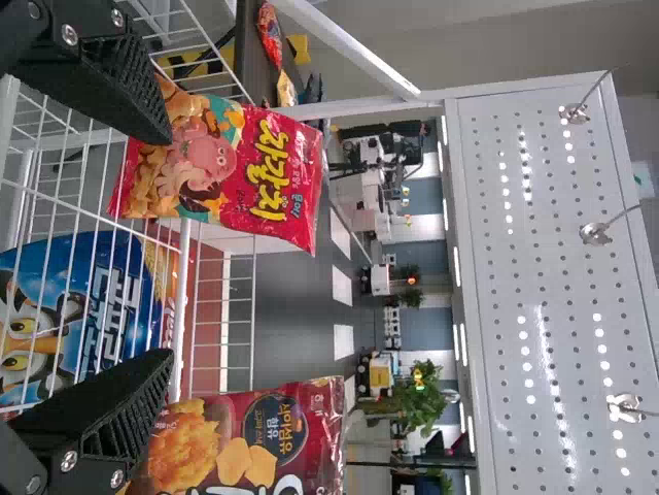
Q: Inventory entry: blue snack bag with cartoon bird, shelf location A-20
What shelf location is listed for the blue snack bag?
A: Shelf location A-20
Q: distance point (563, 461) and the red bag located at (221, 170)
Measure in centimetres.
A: 45.9 centimetres
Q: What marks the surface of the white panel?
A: It is covered with rows of small round holes.
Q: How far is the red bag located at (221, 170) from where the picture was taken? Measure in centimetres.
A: 45.1 centimetres
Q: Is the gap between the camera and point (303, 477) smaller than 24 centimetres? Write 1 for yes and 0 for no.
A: 0
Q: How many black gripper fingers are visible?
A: Two
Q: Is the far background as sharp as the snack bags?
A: No, the far background looks blurrier than the snack bags.
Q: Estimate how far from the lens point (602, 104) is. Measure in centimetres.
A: 46.9 centimetres
